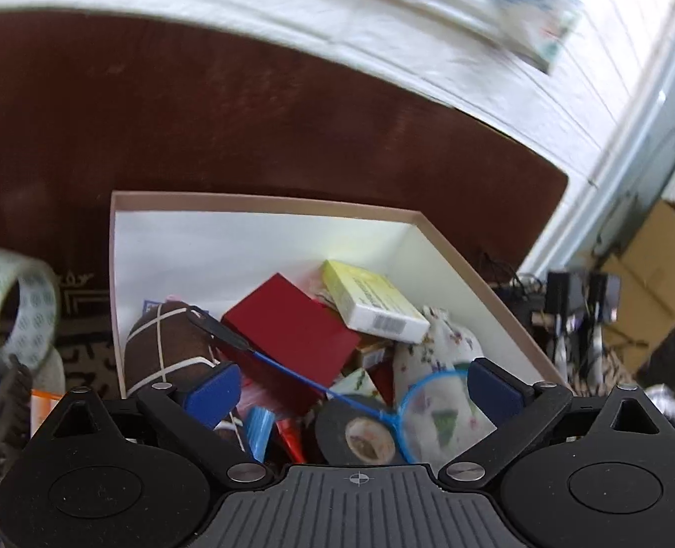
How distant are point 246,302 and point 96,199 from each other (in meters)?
0.14

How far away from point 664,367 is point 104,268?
219.2cm

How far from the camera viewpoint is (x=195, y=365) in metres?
0.19

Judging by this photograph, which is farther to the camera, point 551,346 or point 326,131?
point 551,346

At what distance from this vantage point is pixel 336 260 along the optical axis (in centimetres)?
36.7

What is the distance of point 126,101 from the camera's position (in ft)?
0.63

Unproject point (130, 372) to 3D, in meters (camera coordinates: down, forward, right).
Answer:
(0.057, 0.188, -0.122)

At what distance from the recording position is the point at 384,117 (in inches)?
11.68

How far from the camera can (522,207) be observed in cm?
49.7

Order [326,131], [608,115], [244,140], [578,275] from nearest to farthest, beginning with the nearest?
1. [244,140]
2. [326,131]
3. [578,275]
4. [608,115]

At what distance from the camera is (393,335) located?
0.28 meters

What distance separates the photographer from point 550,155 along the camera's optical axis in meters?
0.52

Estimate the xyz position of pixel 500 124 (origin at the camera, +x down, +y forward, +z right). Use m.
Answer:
(-0.190, 0.412, 0.204)

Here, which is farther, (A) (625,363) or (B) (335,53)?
(A) (625,363)

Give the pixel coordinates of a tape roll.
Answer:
(7, 305)

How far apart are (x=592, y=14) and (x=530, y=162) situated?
0.880 ft

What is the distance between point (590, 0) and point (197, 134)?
540 mm

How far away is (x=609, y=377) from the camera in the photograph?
50.5 centimetres
